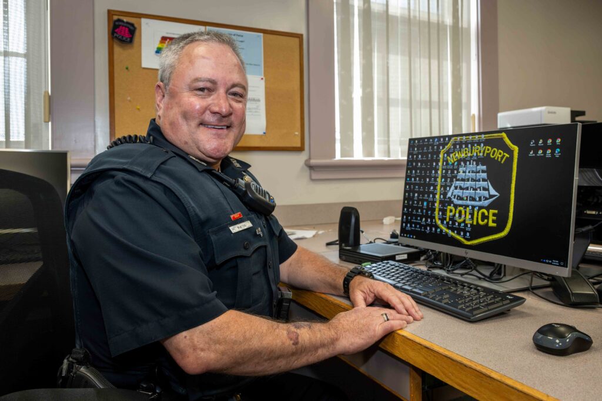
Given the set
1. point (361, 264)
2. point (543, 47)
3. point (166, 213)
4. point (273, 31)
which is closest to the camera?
point (166, 213)

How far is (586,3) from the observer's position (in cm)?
327

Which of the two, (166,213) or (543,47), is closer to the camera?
(166,213)

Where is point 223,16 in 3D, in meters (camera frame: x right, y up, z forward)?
(-0.38, 0.91, 2.13)

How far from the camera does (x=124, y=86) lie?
193 centimetres

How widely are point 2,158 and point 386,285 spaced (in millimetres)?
887

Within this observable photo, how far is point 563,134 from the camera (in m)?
0.91

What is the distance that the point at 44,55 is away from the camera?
1848 millimetres

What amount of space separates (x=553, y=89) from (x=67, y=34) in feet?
10.2

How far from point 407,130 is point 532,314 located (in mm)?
1875

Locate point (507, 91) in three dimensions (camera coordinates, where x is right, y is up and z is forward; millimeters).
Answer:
(1384, 735, 2898)

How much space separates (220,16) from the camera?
2.12m

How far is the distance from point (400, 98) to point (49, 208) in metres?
2.09

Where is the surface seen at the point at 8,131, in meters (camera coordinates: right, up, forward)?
(-1.21, 0.29, 1.78)

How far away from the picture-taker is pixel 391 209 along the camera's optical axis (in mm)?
2576

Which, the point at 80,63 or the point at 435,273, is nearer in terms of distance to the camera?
the point at 435,273

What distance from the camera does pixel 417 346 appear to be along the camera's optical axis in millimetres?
738

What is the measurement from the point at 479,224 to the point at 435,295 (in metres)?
0.27

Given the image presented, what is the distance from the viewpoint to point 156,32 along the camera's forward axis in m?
1.98

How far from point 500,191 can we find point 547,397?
0.60 metres

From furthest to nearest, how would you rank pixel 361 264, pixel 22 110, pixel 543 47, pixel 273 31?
pixel 543 47 → pixel 273 31 → pixel 22 110 → pixel 361 264

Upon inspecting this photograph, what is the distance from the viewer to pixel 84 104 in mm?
1868

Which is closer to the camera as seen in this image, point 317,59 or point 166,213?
point 166,213
